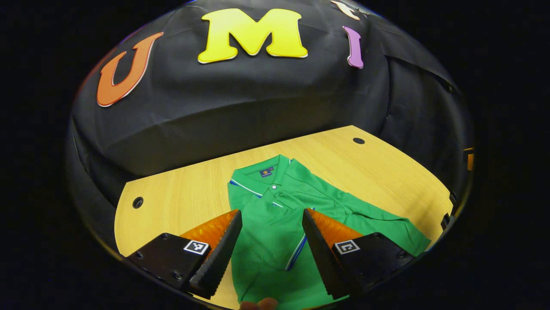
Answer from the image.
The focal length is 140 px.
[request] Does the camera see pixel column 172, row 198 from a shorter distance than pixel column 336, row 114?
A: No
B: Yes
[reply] B: Yes
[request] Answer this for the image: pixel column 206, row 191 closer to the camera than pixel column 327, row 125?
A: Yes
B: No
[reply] A: Yes
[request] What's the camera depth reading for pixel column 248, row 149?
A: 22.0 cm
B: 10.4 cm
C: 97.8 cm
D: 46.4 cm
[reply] D: 46.4 cm
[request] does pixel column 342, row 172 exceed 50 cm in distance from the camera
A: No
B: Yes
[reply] A: No
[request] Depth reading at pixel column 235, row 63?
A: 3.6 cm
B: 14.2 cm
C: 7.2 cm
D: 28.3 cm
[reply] D: 28.3 cm
